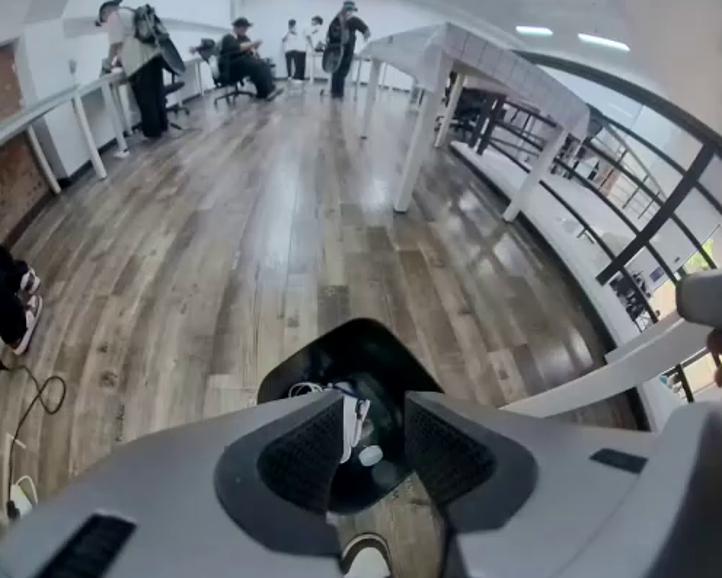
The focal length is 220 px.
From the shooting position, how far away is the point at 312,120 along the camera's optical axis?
1842mm

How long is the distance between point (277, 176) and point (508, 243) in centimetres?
126.6

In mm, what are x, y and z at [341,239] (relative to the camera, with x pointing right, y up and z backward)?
(-76, 189, -830)

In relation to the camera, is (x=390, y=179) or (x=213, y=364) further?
(x=390, y=179)

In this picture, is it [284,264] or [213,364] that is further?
[284,264]

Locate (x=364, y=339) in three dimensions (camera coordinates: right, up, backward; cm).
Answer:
(0.6, -8.6, -36.4)

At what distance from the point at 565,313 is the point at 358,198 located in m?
1.097

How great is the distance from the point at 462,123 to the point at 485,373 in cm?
294.0

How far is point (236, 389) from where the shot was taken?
1.577 ft

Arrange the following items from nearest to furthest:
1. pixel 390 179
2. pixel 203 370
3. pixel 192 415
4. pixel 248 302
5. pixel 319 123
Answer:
pixel 192 415
pixel 203 370
pixel 248 302
pixel 390 179
pixel 319 123

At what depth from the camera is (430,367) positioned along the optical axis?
569 mm

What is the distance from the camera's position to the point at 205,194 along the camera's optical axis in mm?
936

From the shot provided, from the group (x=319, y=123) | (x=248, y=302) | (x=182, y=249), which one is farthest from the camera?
(x=319, y=123)

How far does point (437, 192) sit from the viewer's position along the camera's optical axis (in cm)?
118.0

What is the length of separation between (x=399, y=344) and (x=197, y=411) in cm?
51.6

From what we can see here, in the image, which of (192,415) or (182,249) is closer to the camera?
(192,415)

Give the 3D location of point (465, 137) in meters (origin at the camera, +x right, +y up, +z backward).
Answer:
(1.219, 1.817, -2.160)

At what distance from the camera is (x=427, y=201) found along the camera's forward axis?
1096 mm

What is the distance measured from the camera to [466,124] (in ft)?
7.042

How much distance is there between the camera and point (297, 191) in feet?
3.290

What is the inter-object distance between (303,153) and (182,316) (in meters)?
1.221

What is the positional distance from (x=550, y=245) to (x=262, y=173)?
162.9 cm

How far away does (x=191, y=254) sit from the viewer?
0.708 metres
